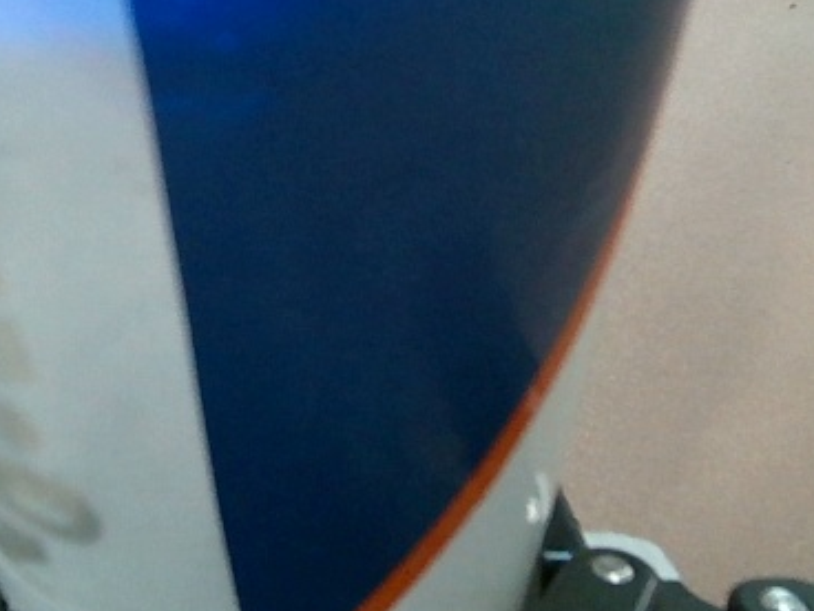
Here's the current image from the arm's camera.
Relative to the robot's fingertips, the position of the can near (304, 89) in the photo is higher.
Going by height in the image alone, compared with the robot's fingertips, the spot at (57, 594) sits lower.
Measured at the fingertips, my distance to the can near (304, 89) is 13 cm.
